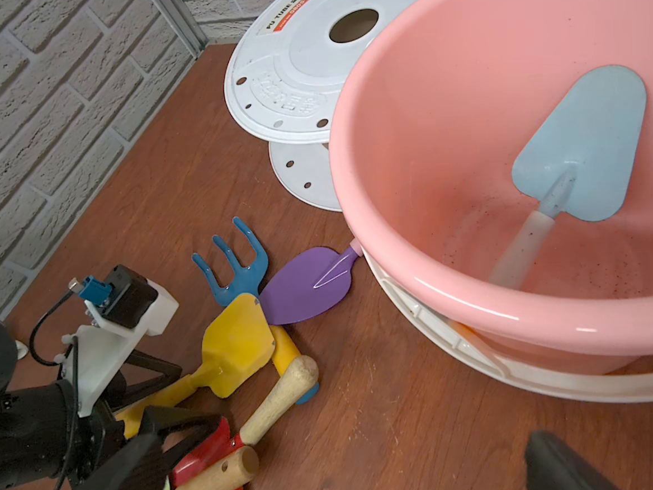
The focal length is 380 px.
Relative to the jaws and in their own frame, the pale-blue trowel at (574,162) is 15.3 centimetres to the right, 1.9 centimetres up and 18.9 centimetres forward.
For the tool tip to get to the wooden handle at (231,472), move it 8.8 centimetres to the left, 18.6 centimetres down and 11.9 centimetres forward.
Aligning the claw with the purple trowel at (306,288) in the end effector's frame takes 4.1 centimetres to the left and 11.6 centimetres down.
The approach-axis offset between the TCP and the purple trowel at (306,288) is 25.0 centimetres.
